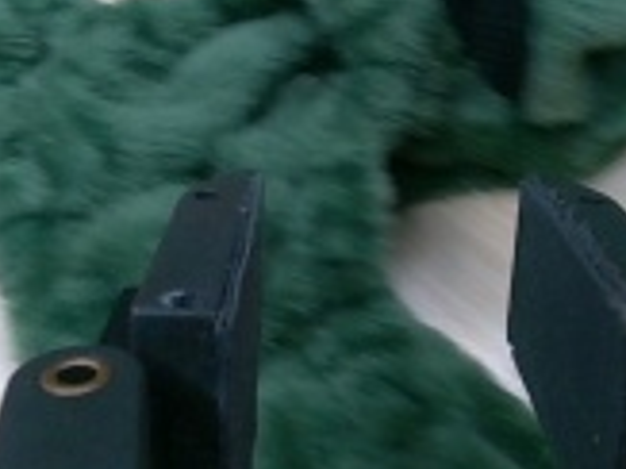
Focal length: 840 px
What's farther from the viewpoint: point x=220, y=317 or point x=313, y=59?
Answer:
point x=313, y=59
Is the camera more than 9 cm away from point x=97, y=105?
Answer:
yes
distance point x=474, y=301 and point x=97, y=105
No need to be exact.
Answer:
9 cm
